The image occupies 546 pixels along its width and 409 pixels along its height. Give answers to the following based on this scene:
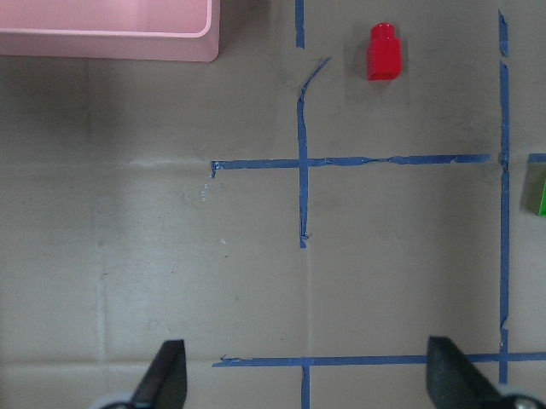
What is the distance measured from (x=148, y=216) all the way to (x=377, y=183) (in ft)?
0.912

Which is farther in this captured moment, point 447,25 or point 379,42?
point 447,25

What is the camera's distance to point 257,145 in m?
0.472

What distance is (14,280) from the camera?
18.97 inches

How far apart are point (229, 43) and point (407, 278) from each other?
13.88 inches

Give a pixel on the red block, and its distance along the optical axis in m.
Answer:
(382, 52), 0.434 m

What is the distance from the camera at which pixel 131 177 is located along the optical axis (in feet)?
1.560

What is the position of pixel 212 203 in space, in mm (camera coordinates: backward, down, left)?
(-475, 2, 80)

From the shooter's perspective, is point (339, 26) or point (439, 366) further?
point (339, 26)

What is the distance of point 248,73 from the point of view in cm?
46.8

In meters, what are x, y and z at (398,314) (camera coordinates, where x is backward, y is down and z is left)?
(-0.478, 0.137, -0.146)

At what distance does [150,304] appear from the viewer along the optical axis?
481mm

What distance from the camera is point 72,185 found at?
1.564 ft

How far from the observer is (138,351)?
0.484 m

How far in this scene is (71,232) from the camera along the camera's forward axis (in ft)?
1.571

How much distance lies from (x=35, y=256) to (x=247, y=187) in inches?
10.76

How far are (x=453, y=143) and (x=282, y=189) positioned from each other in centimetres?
21.0

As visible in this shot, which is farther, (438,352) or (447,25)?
(447,25)
